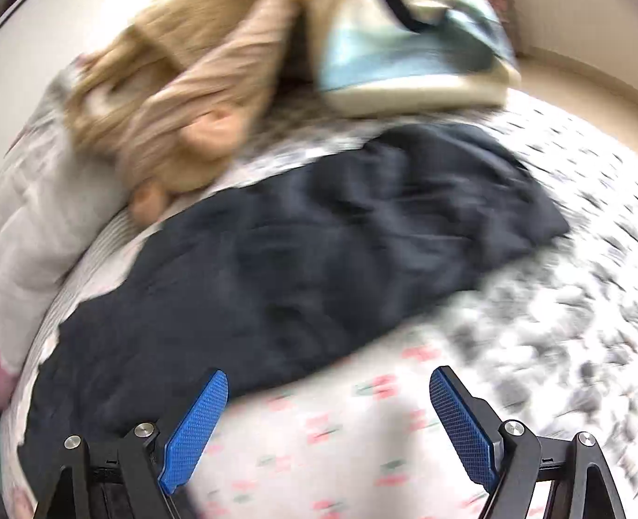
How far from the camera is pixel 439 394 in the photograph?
0.097m

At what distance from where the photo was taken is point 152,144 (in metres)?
0.339

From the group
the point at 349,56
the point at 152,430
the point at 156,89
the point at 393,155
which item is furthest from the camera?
the point at 156,89

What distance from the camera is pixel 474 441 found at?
6.5cm

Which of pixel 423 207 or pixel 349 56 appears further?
pixel 349 56

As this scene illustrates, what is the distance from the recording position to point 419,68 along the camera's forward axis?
27.2cm

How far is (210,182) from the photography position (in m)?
0.368

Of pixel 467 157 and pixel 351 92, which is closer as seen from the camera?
pixel 467 157

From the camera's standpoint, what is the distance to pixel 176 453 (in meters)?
0.063

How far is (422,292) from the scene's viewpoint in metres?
0.156

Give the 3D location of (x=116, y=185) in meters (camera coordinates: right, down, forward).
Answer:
(-0.497, -0.194, 0.561)

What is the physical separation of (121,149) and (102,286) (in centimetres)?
21.5

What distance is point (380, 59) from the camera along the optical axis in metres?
0.287

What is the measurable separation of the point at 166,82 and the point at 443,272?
0.563 meters

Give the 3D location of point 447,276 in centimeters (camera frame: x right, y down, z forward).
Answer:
(7.6, 0.9, 15.8)

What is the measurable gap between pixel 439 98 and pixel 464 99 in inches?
1.19

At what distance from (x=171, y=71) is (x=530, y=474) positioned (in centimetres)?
64.2
